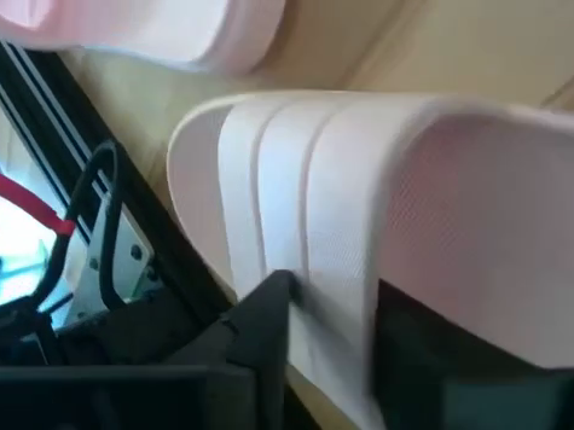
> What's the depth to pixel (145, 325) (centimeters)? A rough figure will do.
19 centimeters
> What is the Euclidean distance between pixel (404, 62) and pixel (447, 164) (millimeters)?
37 millimeters
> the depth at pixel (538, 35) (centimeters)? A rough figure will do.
10 centimeters
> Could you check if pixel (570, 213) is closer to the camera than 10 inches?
yes
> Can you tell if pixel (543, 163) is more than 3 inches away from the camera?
yes
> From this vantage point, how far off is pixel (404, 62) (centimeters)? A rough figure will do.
12 centimeters
